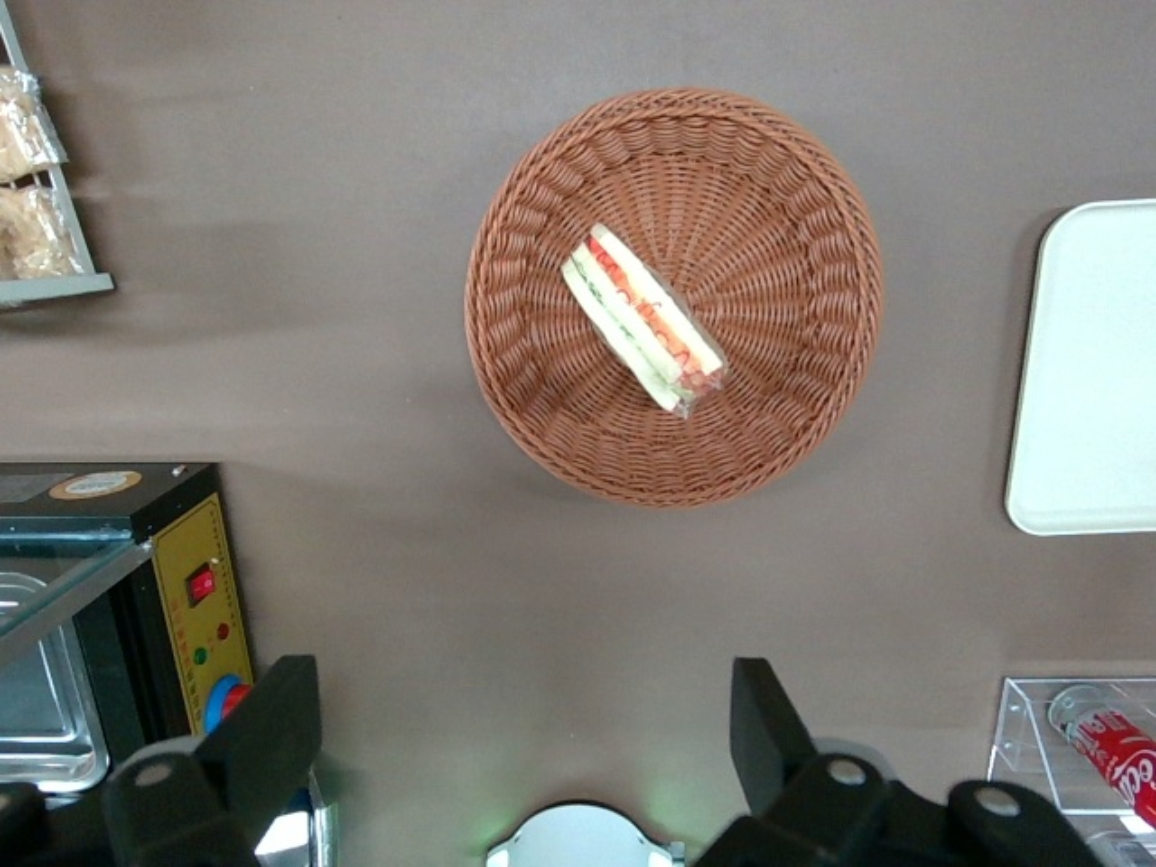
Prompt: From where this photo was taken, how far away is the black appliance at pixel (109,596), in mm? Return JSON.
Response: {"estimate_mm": 489}

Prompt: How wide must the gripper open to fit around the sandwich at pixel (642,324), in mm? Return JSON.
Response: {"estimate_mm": 52}

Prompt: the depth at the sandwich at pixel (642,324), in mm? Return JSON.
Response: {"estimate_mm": 458}

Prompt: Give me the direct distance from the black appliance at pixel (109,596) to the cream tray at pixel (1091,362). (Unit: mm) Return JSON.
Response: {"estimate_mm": 754}

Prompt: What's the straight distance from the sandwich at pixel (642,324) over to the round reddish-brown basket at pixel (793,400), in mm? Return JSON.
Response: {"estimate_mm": 153}

